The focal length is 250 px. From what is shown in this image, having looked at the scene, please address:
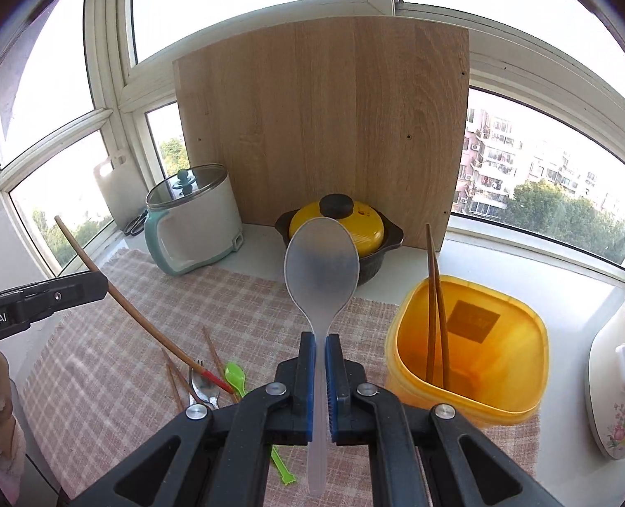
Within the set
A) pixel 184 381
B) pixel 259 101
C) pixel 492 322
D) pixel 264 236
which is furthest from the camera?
pixel 264 236

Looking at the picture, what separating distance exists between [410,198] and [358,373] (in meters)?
0.38

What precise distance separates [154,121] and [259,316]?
2.200 ft

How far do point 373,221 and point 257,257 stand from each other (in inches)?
8.85

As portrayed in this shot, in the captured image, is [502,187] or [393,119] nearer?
[393,119]

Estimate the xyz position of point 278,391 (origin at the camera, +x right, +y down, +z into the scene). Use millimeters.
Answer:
(-11, 45, 74)

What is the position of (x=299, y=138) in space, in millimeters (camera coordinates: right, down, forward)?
(-22, -200, 409)

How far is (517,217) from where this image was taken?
1.415 feet

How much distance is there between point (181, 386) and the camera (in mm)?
277

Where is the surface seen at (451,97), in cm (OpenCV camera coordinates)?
(20.3, -23.7, 28.3)

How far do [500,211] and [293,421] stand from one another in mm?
587

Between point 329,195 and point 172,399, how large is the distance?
0.37 m

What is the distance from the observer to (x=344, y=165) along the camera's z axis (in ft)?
1.36

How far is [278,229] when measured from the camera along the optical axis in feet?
1.32

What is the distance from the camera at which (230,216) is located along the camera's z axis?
458 mm

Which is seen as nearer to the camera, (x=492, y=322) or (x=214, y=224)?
(x=492, y=322)

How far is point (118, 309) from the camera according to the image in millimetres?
387

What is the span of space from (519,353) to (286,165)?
0.45 meters

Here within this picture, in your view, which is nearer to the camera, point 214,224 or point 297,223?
point 297,223

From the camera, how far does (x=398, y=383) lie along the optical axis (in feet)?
0.49

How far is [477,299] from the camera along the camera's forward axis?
201mm

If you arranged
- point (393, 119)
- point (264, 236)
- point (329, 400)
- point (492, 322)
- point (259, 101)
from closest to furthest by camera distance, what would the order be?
point (329, 400)
point (492, 322)
point (393, 119)
point (259, 101)
point (264, 236)

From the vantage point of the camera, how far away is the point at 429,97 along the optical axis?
298 millimetres
